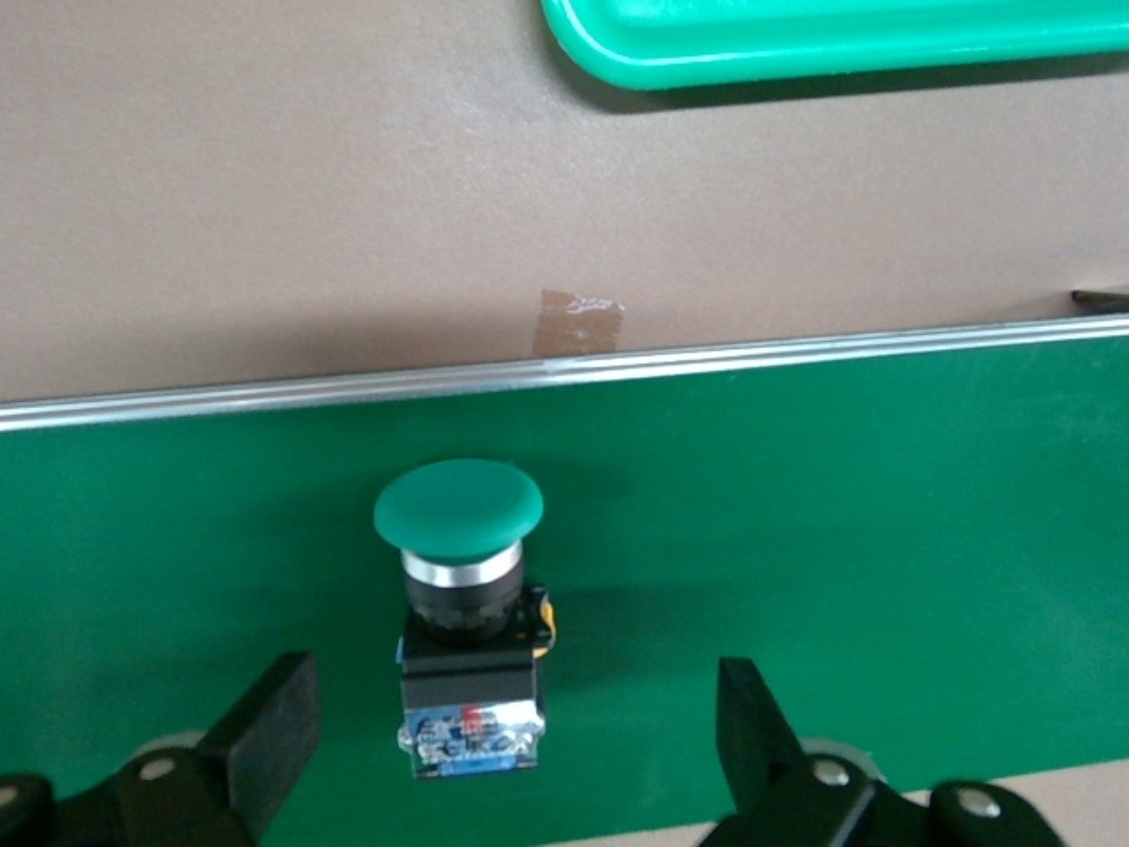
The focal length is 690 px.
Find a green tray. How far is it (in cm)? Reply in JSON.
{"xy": [628, 43], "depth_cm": 20.0}
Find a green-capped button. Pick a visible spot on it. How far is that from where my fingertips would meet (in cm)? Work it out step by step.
Where the fingertips would meet: pixel (524, 674), depth: about 16.4 cm
Green-capped button: pixel (461, 510), depth: about 15.9 cm
Forward = object depth - fingertip depth = 15.9 - 16.4 = -0.5 cm
Right of the fingertips: about -1.4 cm
Down from the fingertips: about -4.0 cm
Straight-line distance = sqrt(forward^2 + right^2 + down^2) = sqrt((-0.5)^2 + (-1.4)^2 + (-4.0)^2) = 4.3 cm
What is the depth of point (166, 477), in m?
0.169
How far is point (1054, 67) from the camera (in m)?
0.233
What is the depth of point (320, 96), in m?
0.211
